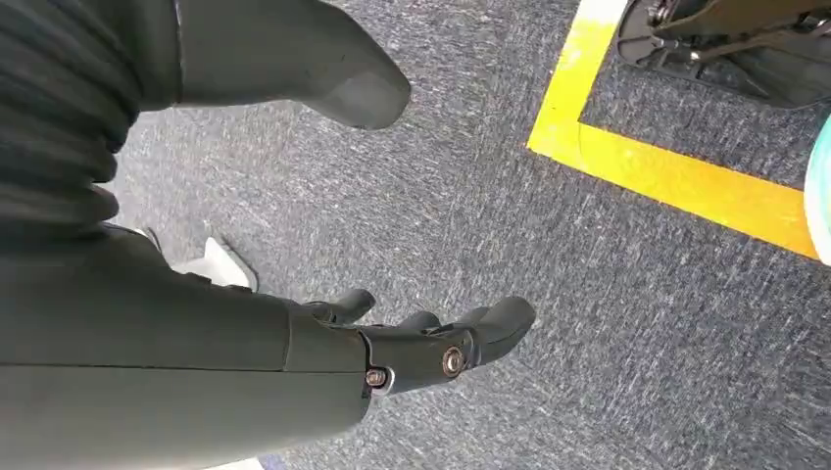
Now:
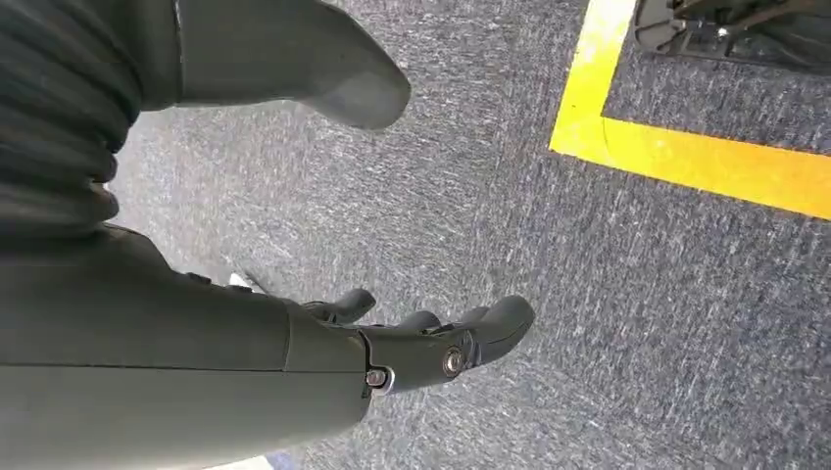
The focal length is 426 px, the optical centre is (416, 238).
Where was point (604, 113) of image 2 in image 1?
[581, 118]
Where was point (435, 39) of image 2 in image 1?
[428, 25]
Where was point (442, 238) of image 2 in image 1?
[417, 223]
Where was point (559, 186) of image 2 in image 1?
[532, 184]
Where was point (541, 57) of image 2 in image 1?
[528, 56]
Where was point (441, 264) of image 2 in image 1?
[414, 248]
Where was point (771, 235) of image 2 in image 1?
[718, 251]
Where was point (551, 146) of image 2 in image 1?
[528, 145]
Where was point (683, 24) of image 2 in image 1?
[661, 42]
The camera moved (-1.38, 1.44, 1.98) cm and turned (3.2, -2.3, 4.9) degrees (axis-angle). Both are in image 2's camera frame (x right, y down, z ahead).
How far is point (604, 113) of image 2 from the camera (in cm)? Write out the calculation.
Same point in image 1: (581, 118)
Lens distortion: small
With the camera's turn undone = (581, 118) rotated by (-3.2, 2.3, -4.9) degrees = (588, 127)
Parallax in x = 588 - 604 = -16 px
Pixels from centre = 588 - 416 = 172 px
Depth = (focal length * move right - pixels from centre * move ahead) / parallax = (426 * (-1.38) - 172 * 1.98) / (-16) = (-587.88 - 340.56) / (-16) = -928.44 / (-16) = 58.0 cm
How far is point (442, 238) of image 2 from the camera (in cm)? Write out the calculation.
Same point in image 1: (417, 223)
Lens distortion: small
With the camera's turn undone = (417, 223) rotated by (-3.2, 2.3, -4.9) degrees = (434, 246)
Parallax in x = 434 - 442 = -8 px, too small to triangulate
Depth ~ 79.2 cm
